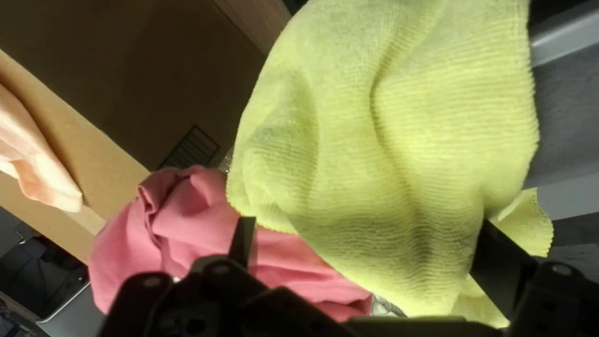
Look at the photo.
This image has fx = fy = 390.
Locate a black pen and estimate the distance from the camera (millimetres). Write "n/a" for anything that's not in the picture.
n/a
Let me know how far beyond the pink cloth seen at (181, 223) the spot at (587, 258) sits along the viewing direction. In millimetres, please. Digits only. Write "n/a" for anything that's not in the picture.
1255
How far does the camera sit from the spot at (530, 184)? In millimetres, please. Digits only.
143
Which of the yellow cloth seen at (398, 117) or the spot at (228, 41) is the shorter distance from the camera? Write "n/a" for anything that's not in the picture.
yellow cloth seen at (398, 117)
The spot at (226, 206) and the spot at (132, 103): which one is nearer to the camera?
spot at (226, 206)
